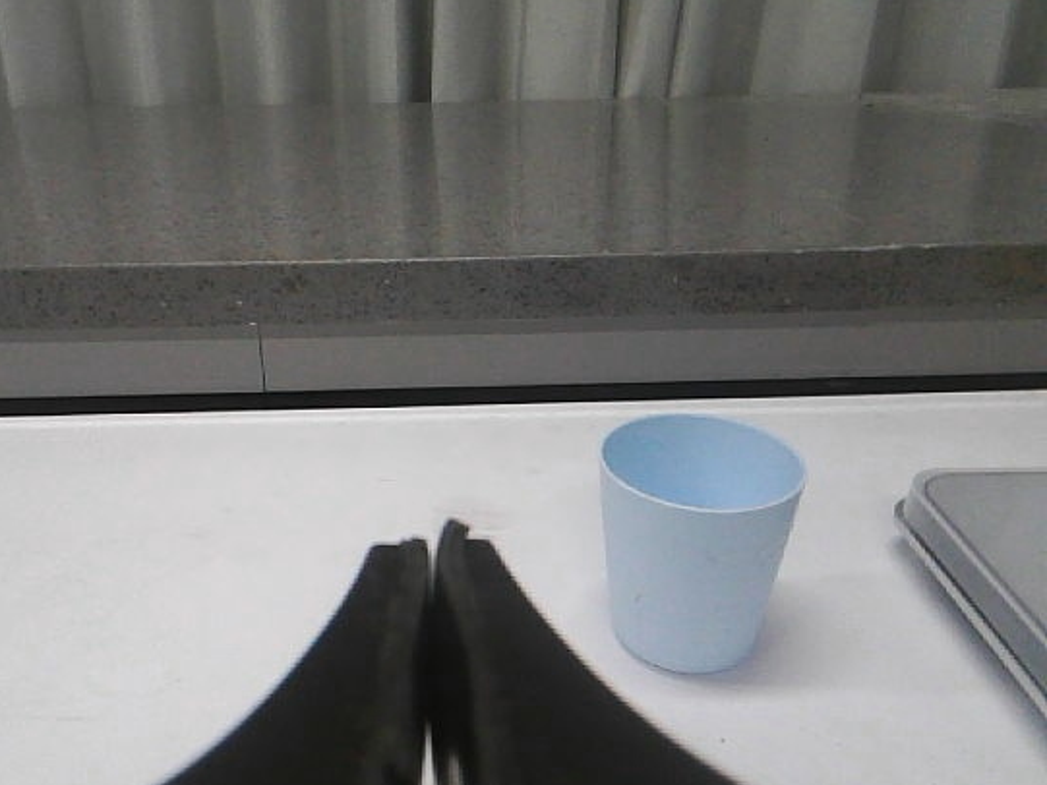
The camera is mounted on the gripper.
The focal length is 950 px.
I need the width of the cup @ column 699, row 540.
66 millimeters
